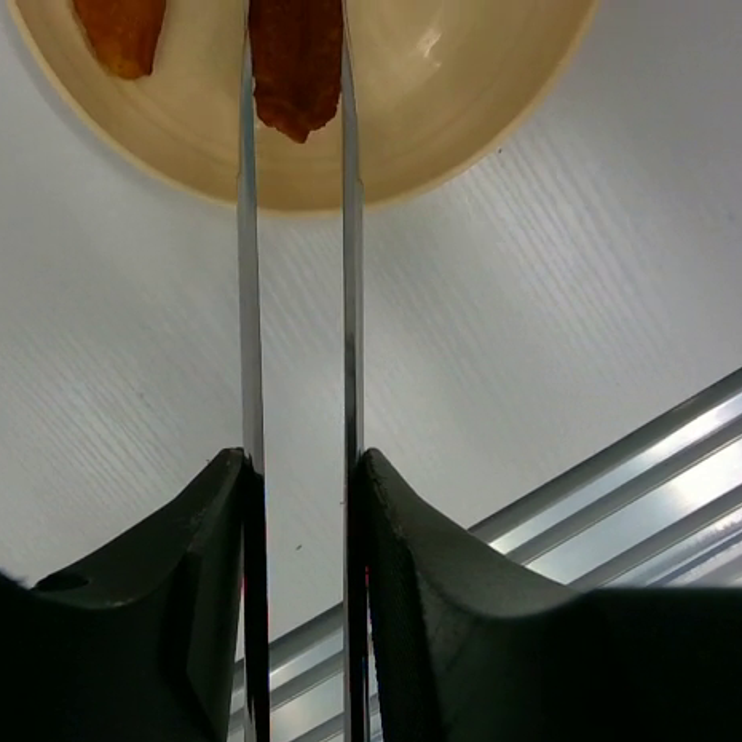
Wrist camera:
- Lateral shift needed to align the end effector with the yellow plate at 465,112?
- 2.3 inches to the right.
- Estimate how much forward motion is left before the fingertips come level with the yellow plate at 465,112.
- About 5.3 inches.
